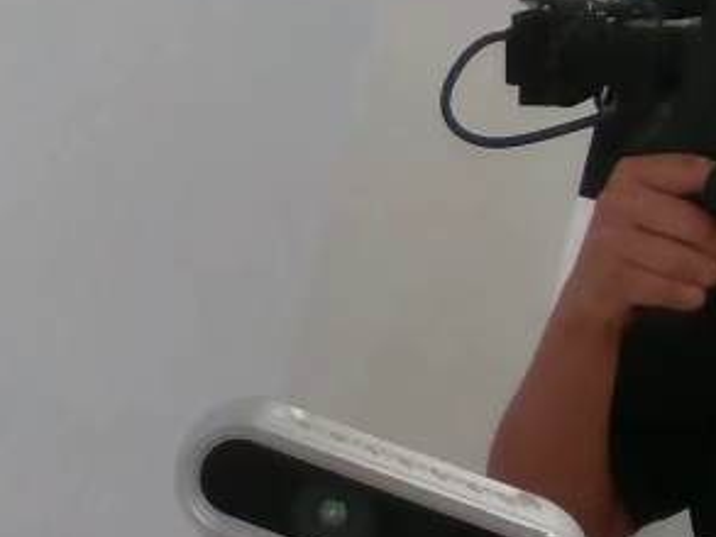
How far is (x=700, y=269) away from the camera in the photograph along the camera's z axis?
737mm

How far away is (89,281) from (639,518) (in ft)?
1.15

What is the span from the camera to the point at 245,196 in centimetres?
69.7

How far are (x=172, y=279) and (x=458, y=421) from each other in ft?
2.37

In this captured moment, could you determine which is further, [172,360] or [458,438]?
[458,438]

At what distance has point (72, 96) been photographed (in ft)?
2.27

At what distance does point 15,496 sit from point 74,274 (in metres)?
0.10

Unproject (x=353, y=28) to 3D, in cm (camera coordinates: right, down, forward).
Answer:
(-0.2, -11.4, 70.9)

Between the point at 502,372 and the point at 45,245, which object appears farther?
the point at 502,372

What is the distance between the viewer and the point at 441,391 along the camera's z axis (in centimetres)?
137.5

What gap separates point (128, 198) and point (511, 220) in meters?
0.74

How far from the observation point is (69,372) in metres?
0.68

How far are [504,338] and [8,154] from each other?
76.8 cm

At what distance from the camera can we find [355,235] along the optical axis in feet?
4.51

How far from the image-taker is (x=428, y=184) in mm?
1385

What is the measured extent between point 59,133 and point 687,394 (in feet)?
1.24

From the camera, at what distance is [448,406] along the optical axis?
4.513ft

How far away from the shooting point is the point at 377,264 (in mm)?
1375

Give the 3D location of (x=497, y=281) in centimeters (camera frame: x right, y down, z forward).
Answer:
(12.9, 1.3, 138.5)

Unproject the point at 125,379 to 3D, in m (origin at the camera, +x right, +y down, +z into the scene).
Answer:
(-0.107, 0.051, 0.683)
